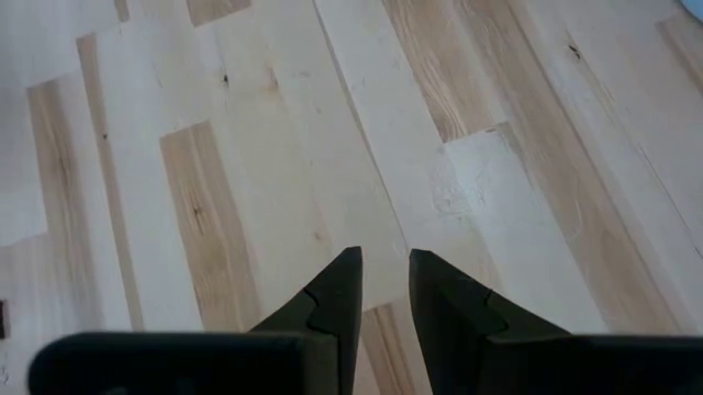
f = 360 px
**How far does point (x=153, y=120) lie from the point of view of this shot, in inches? Digits only.**
9.7

**Checking: how far is point (x=316, y=55) from point (x=548, y=312), in inches? Digits only.**
8.5

**Which is the far one, point (x=37, y=110) or point (x=548, y=312)?**
point (x=37, y=110)

